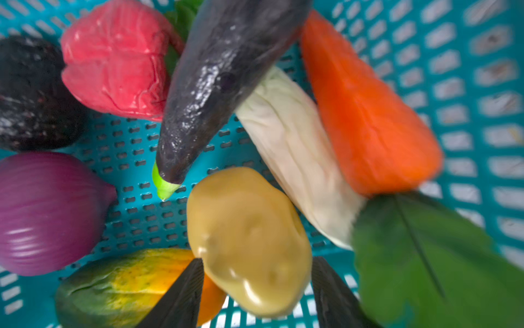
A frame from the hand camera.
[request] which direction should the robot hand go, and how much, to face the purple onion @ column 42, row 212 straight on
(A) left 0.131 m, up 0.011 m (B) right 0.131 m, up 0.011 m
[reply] A
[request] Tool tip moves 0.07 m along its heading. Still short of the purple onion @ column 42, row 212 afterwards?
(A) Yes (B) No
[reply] B
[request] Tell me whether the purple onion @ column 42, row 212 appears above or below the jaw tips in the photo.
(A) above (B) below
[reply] A
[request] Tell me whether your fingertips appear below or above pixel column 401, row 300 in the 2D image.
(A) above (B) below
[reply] A
